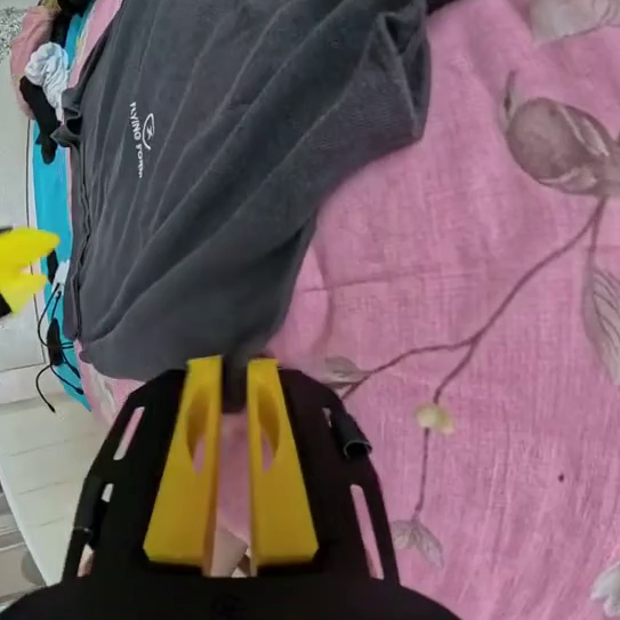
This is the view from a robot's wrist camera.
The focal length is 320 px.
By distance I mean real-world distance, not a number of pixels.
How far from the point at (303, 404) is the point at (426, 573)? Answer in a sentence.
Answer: The actual distance between the point at (426, 573) and the point at (303, 404) is close to 7.8cm.
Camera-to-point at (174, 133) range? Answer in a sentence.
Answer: The distance between the lens and the point at (174, 133) is 15.6cm.
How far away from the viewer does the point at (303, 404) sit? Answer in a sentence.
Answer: The image puts the point at (303, 404) at a depth of 9.3cm.
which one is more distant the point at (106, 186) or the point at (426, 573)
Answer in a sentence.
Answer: Out of the point at (106, 186) and the point at (426, 573), the one further from the camera is the point at (106, 186).
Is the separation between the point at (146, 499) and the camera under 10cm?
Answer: Yes
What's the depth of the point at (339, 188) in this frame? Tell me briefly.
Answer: From the lens, the point at (339, 188) is about 10.4cm away.
